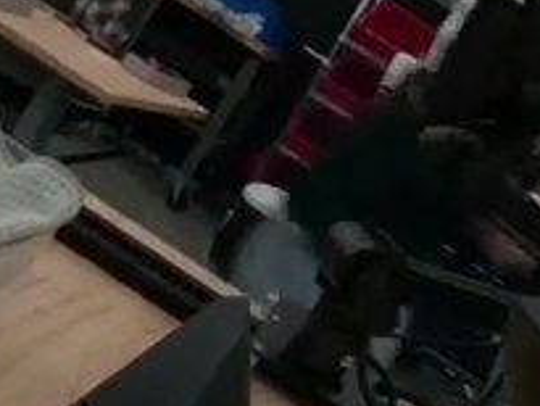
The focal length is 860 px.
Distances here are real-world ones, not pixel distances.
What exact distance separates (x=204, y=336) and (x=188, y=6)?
14.527 ft

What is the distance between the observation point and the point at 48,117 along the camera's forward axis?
2470 mm

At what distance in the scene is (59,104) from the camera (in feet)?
8.064

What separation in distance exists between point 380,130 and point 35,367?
14.57 inches

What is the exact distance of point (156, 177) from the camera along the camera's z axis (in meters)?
4.663

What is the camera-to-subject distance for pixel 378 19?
4.492 m

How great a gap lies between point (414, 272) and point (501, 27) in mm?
229

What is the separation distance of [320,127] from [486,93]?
3.844 m

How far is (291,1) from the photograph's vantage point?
4.573m

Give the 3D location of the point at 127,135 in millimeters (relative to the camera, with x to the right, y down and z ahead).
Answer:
(-775, -369, 4743)

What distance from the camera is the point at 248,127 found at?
4.602 m

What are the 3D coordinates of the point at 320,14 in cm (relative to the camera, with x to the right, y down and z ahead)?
(27.2, -100.8, 456.2)

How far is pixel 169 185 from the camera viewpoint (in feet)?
15.082

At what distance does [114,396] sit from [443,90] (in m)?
0.673

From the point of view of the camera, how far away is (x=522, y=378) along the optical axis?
0.101 m

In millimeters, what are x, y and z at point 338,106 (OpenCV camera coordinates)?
(367, -508, 4513)

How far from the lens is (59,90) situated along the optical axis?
244.0 cm
